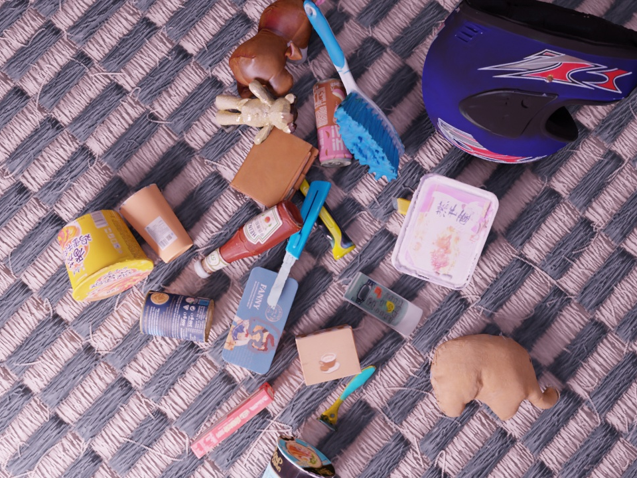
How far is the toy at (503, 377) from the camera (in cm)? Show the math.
Edges: (430, 381), (557, 390)
Actual size ≈ 21.2 cm
Size in pixels = √((557 - 430)² + (390 - 381)²) = 127 px
Focal length ≈ 610 px
Depth = focal length × actual size / size in pixels = 610 × 21.2 / 127 = 101.8 cm
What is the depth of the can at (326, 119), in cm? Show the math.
Edges: (326, 79), (336, 167)
Actual size ≈ 15.5 cm
Size in pixels = √((336 - 326)² + (167 - 79)²) = 89 px
Depth = focal length × actual size / size in pixels = 610 × 15.5 / 89 = 106.2 cm
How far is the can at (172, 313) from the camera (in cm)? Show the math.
Edges: (142, 310), (211, 321)
Actual size ≈ 11.9 cm
Size in pixels = √((211 - 142)² + (321 - 310)²) = 70 px
Depth = focal length × actual size / size in pixels = 610 × 11.9 / 70 = 103.7 cm
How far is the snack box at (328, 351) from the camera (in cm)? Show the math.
Edges: (300, 361), (356, 348)
Actual size ≈ 9.6 cm
Size in pixels = √((356 - 300)² + (361 - 348)²) = 57 px
Depth = focal length × actual size / size in pixels = 610 × 9.6 / 57 = 102.7 cm
